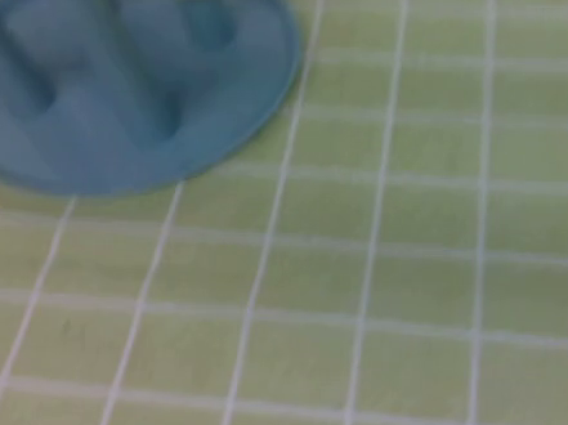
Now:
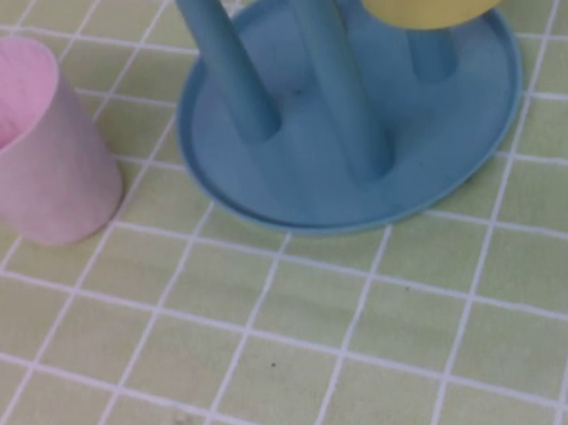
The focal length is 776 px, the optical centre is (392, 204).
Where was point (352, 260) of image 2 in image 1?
[144, 218]
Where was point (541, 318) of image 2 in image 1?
[335, 249]
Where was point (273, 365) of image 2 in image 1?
[66, 327]
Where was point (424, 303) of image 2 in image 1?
[222, 249]
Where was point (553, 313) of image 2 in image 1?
[345, 243]
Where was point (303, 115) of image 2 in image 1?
[80, 85]
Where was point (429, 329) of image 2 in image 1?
[229, 272]
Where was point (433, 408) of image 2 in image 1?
[238, 343]
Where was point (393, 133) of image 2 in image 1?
[178, 96]
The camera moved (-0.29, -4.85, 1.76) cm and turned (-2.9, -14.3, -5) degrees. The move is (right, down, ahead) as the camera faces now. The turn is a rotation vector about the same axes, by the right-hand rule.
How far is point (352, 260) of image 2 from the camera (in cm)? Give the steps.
In image 1: (144, 218)
Lens distortion: small
With the camera's turn undone = (144, 218) rotated by (2.9, 14.3, 5) degrees = (347, 166)
Shift in y = 166 - 260 = -94 px
Pixels from centre = 166 - 204 = -38 px
Depth = (focal length * move down - pixels from centre * move ahead) / shift = (776 * (-4.85) - (-38) * 1.76) / (-94) = (-3763.6 - (-66.88)) / (-94) = -3696.72 / (-94) = 39.3 cm
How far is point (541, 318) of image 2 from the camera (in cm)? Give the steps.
In image 1: (335, 249)
Lens distortion: small
With the camera's turn undone = (335, 249) rotated by (2.9, 14.3, 5) degrees = (528, 213)
Shift in y = 213 - 318 = -105 px
Pixels from centre = 213 - 204 = 9 px
Depth = (focal length * move down - pixels from centre * move ahead) / shift = (776 * (-4.85) - 9 * 1.76) / (-105) = (-3763.6 - 15.84) / (-105) = -3779.44 / (-105) = 36.0 cm
